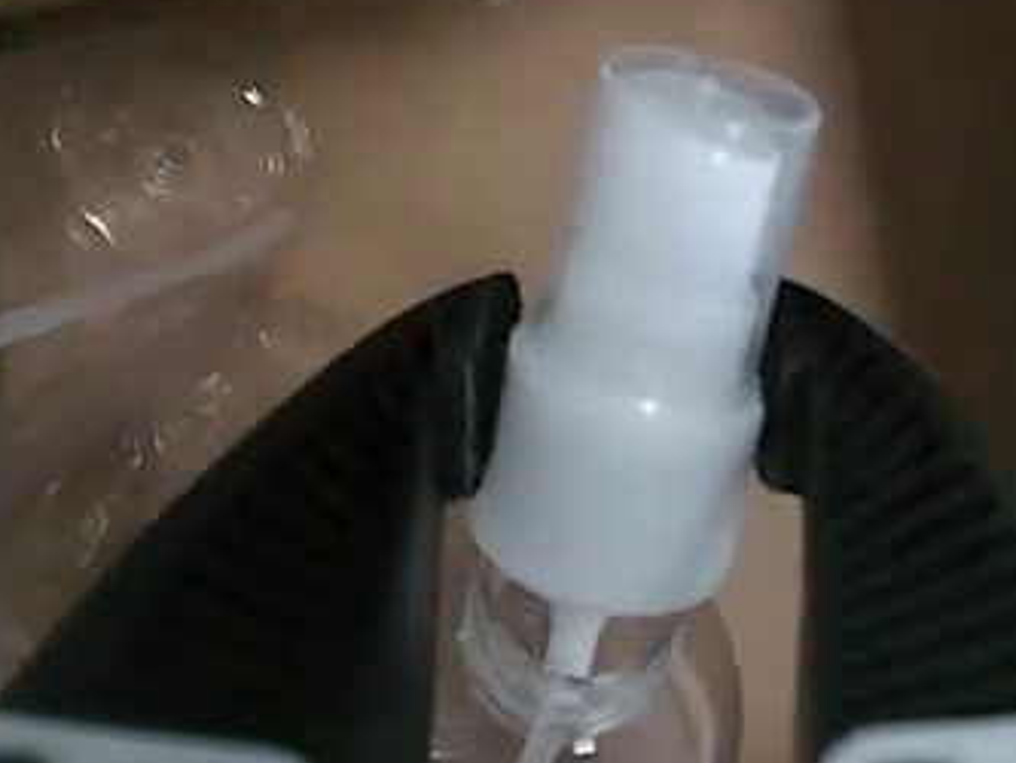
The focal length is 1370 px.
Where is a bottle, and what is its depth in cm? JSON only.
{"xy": [590, 694], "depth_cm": 14.0}
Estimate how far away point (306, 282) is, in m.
0.21
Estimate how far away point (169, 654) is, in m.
0.09
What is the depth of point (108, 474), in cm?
21.6
